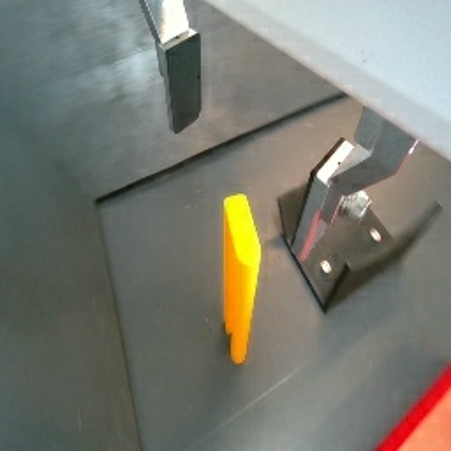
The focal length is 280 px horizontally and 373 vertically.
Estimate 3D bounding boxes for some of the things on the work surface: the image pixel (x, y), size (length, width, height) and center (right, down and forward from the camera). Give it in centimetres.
1. yellow plastic block: [242, 245]; [4.0, 1.8, 15.2]; [0.8, 4.7, 22.7] cm
2. black metal bracket: [349, 252]; [12.3, 10.6, 7.3]; [13.9, -0.4, 31.4] cm

